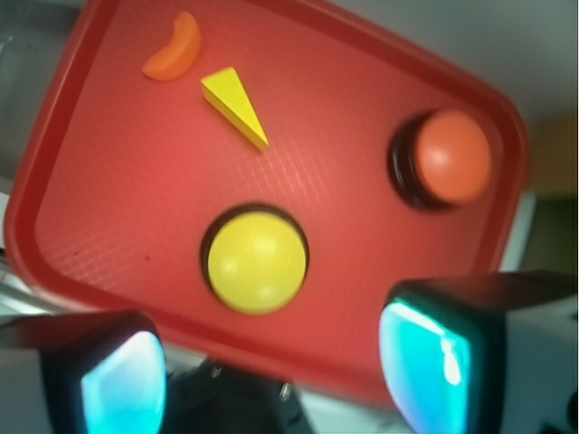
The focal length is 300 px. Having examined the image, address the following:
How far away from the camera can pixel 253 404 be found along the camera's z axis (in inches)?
9.24

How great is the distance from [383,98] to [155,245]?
240mm

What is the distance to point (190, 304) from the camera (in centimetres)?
25.0

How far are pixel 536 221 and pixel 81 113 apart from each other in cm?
45.1

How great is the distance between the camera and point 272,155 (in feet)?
0.840

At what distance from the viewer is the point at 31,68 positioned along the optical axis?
230 millimetres

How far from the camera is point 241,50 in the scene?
0.250m

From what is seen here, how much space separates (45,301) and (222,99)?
0.215m

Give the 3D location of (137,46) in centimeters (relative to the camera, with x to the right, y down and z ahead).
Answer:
(-11.5, -14.6, 23.8)

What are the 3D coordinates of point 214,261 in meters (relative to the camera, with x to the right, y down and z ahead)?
(-0.044, 0.029, 0.216)

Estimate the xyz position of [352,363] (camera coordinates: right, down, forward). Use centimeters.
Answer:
(7.2, 13.2, 27.2)

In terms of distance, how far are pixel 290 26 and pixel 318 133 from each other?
9.8 centimetres

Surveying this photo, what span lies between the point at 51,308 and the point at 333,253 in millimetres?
243

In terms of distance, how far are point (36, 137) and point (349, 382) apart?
33.5 centimetres

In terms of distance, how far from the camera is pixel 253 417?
230 millimetres

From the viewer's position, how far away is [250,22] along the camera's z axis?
250 mm

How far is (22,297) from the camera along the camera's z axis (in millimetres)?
229

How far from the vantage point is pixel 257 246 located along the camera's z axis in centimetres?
21.5
